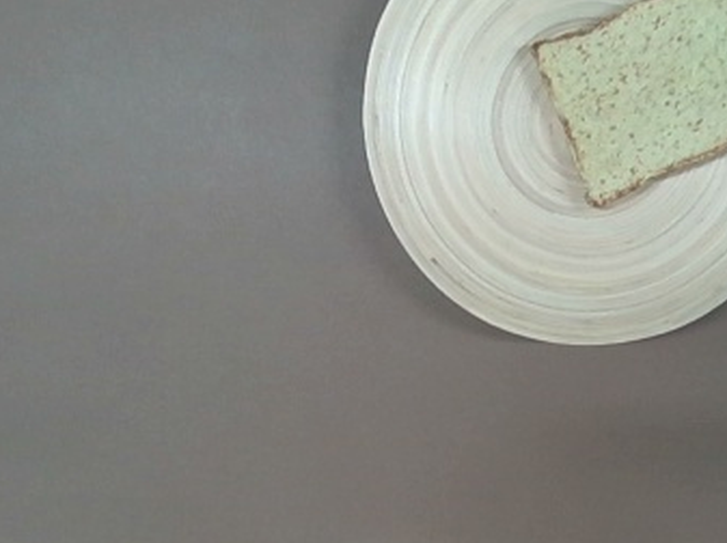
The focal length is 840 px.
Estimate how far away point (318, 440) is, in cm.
63.5
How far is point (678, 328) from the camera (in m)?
0.61
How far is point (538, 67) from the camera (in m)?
0.57
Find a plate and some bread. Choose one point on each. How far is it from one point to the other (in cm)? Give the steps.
Plate: at (477, 190), depth ≈ 58.3 cm
Bread: at (661, 85), depth ≈ 54.7 cm
Offset across the image ≈ 13.5 cm
Depth offset = 58.3 − 54.7 = 3.6 cm
Total distance = √(offset across the image² + depth offset²) = √(13.5² + 3.6²) = 14.0 cm
